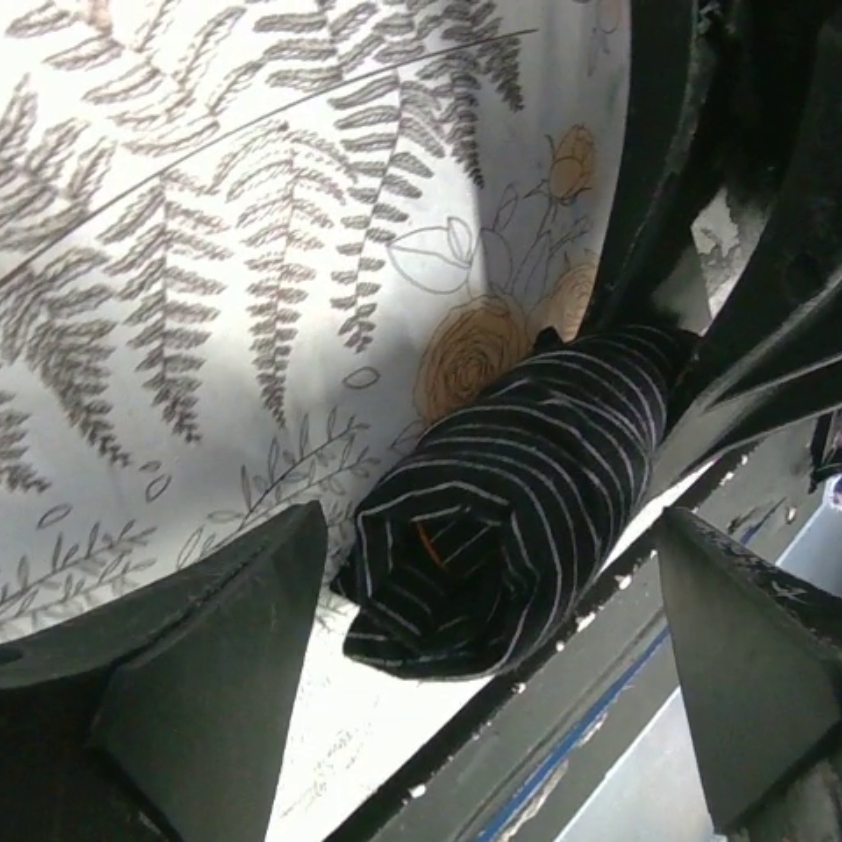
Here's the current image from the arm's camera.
The distance from the fingertips to the fabric at (x=492, y=521) is 0.015m.
